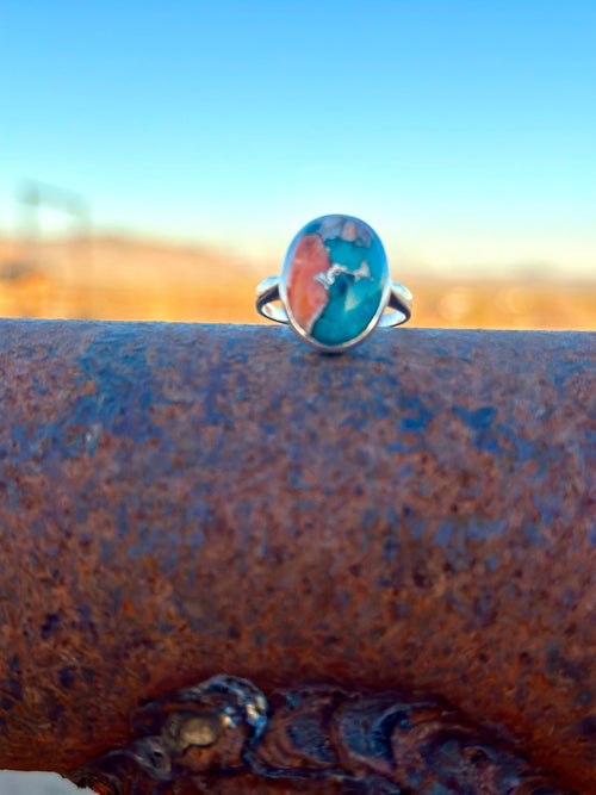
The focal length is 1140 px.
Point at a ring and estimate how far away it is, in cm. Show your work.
Position in the image: (334, 285)
Edges: (256, 291), (407, 287)
Span in the image = √((407 − 256)² + (291 − 287)²) = 151 px
True span ≈ 2.0 cm
Distance from the camera = focal length × true span ÷ span in the image = 1140 × 2.0 ÷ 151 = 15.1 cm
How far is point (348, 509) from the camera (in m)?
0.138
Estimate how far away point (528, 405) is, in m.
0.143
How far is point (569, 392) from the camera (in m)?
0.145
